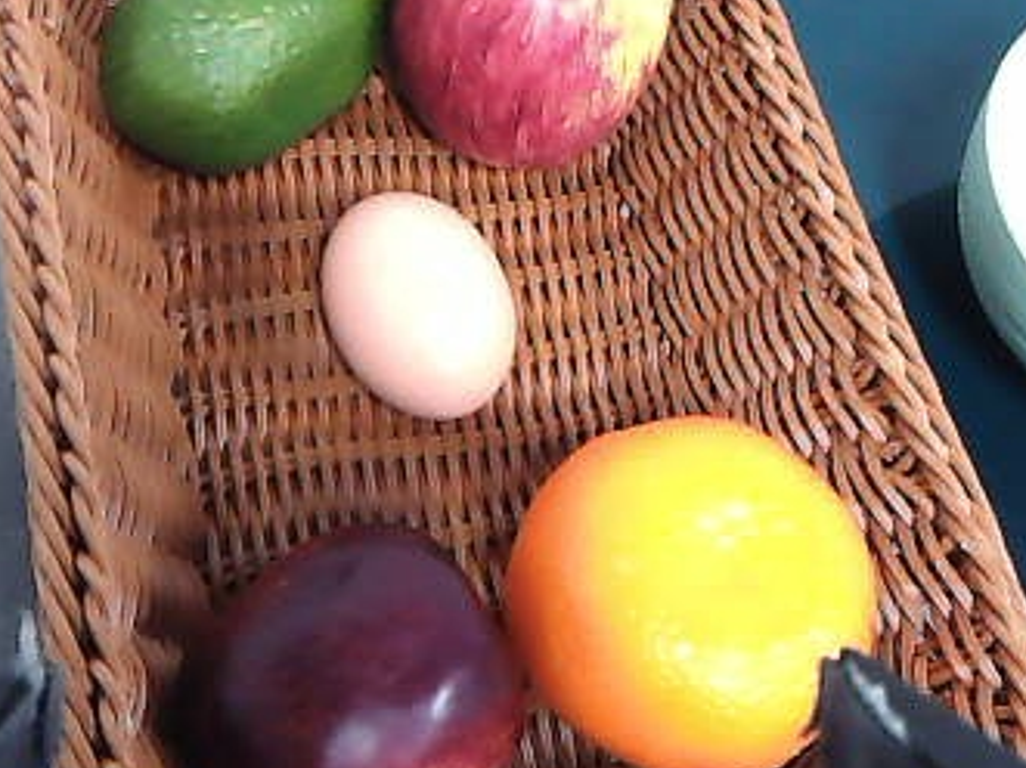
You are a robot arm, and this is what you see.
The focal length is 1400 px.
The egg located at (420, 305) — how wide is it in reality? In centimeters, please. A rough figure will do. roughly 4 centimeters
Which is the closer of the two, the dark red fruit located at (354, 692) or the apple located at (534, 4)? the dark red fruit
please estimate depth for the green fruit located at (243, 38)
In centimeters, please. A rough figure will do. roughly 34 centimeters
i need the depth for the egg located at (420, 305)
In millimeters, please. roughly 325 millimeters
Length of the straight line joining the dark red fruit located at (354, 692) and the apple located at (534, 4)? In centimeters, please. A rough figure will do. roughly 17 centimeters
